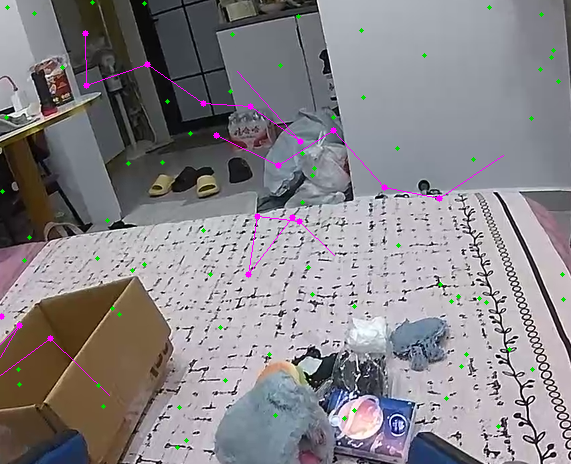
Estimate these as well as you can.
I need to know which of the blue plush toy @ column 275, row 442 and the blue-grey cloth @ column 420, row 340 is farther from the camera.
blue-grey cloth
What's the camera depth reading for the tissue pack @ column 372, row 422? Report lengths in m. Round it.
0.4
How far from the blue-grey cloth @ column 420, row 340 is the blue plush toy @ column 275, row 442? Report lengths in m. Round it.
0.2
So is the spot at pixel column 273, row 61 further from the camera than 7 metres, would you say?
No.
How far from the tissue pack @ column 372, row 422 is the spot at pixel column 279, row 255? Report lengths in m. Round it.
0.4
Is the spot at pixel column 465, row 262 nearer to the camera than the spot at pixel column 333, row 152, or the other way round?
spot at pixel column 465, row 262
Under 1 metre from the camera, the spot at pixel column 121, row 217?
No.
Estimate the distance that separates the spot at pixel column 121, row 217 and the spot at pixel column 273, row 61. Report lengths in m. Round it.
1.3
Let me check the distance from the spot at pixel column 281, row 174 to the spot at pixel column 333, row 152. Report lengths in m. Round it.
0.3
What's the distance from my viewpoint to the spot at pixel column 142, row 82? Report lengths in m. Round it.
3.5
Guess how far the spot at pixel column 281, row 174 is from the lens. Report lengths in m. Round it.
2.0
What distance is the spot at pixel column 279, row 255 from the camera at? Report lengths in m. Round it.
0.7
